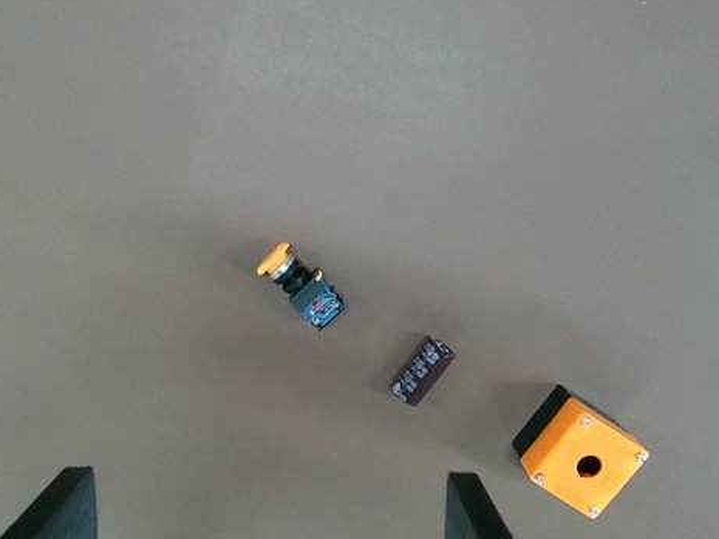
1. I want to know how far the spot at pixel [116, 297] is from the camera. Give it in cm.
It's roughly 55.4 centimeters from the lens.
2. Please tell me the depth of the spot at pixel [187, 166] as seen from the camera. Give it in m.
It's about 0.531 meters away.
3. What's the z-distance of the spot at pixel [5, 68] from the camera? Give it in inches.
It's about 20.1 inches away.
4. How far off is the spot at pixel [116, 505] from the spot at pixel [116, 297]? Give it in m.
Just about 0.224 meters.
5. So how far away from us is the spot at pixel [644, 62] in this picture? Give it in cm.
52.0 centimeters or so.
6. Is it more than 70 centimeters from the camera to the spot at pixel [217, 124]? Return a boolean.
false
